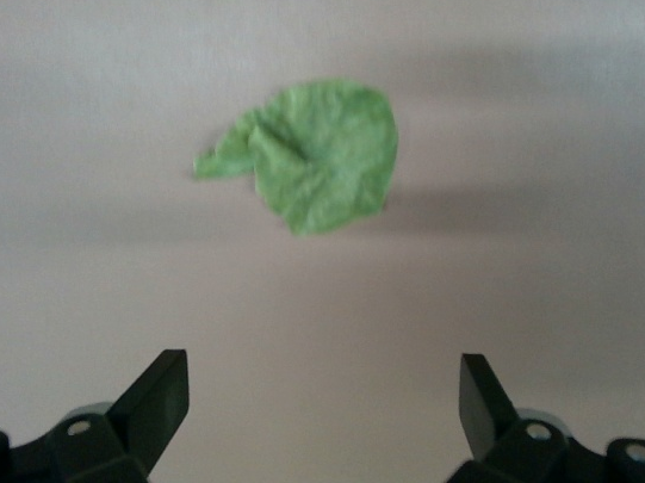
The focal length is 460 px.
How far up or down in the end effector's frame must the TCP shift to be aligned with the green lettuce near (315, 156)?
up by 7.9 centimeters
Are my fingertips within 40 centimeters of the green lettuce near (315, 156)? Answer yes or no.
yes
